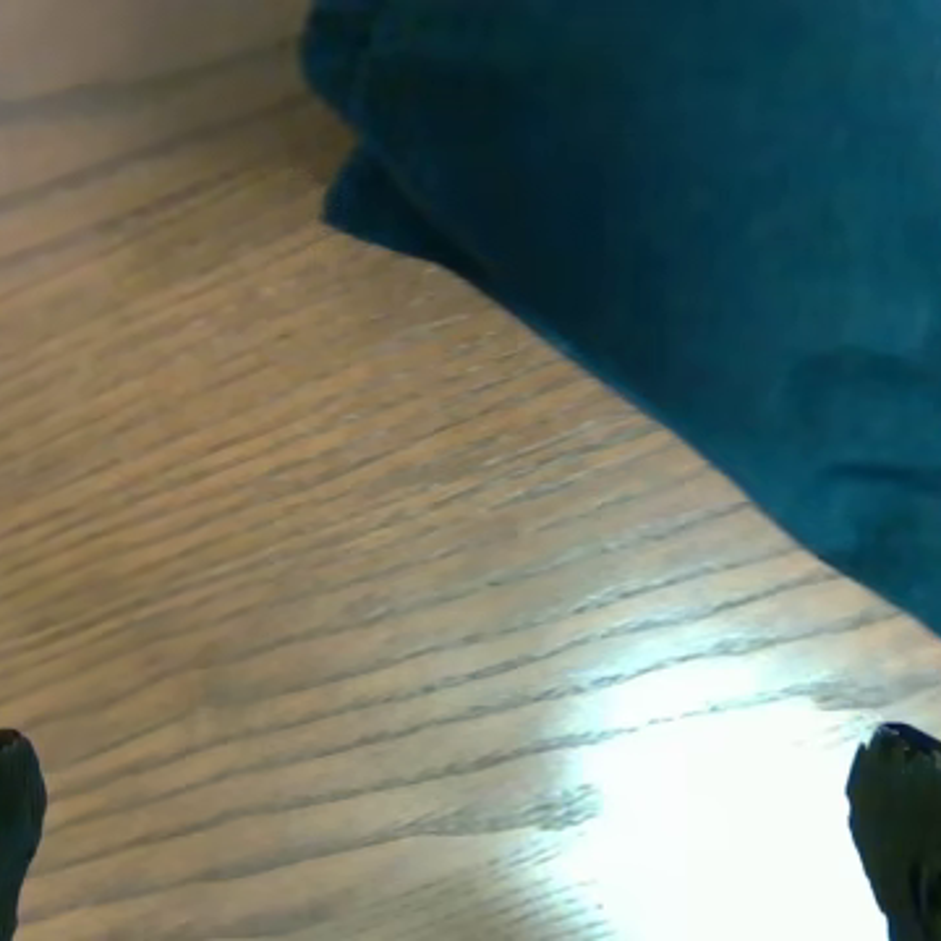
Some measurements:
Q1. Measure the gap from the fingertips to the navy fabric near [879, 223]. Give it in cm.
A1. 17.1 centimetres

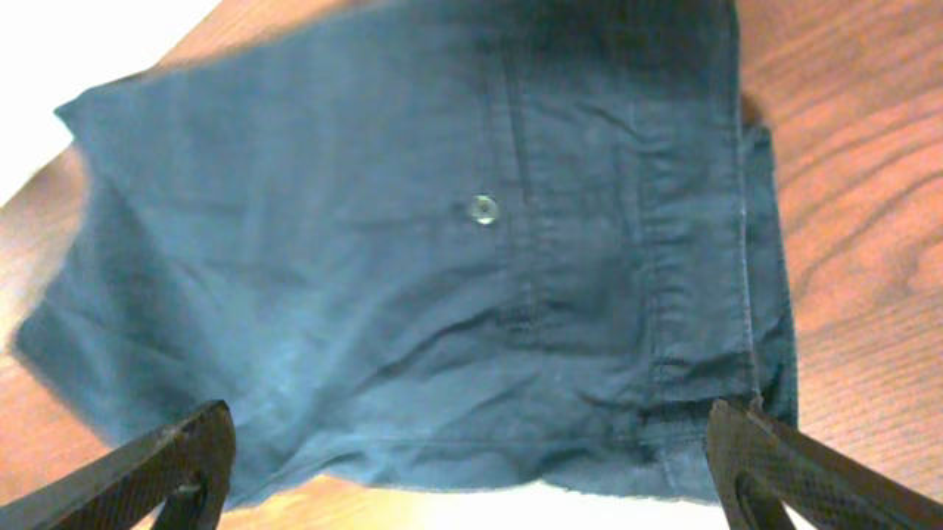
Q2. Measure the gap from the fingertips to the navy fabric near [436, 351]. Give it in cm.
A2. 16.2 centimetres

